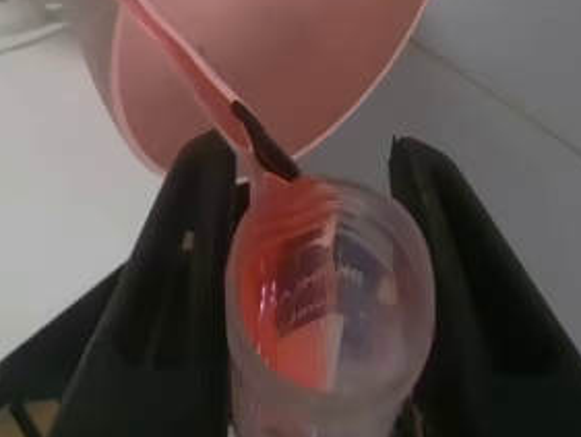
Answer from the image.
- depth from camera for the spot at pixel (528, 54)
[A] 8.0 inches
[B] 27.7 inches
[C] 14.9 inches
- C
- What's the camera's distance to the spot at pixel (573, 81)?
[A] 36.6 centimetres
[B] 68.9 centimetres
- A
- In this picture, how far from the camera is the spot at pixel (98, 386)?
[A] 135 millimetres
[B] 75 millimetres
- B
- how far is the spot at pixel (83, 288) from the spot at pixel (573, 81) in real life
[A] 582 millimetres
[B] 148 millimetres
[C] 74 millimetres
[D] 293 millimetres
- D
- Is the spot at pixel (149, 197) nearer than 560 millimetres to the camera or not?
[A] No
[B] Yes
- B
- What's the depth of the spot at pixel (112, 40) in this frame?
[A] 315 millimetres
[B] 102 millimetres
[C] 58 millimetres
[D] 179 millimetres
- D
